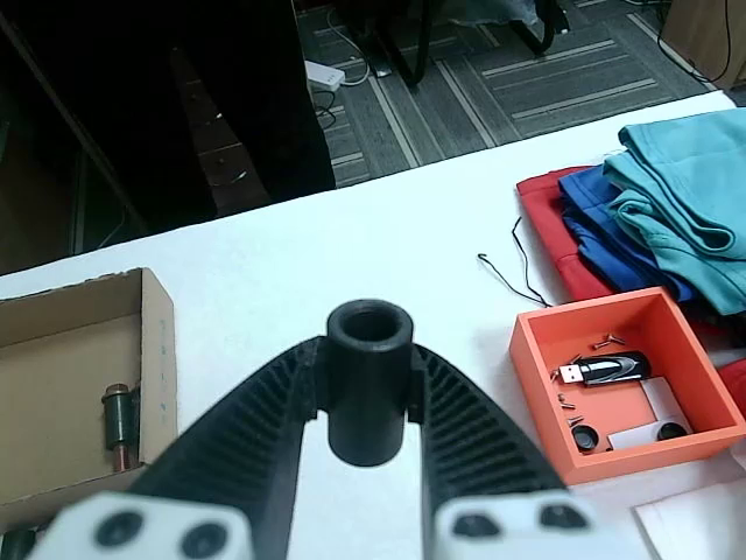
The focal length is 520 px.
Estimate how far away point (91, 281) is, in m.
0.392
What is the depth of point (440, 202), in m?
0.467
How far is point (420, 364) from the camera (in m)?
0.128
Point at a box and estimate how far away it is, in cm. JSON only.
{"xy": [550, 335], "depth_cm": 36.8}
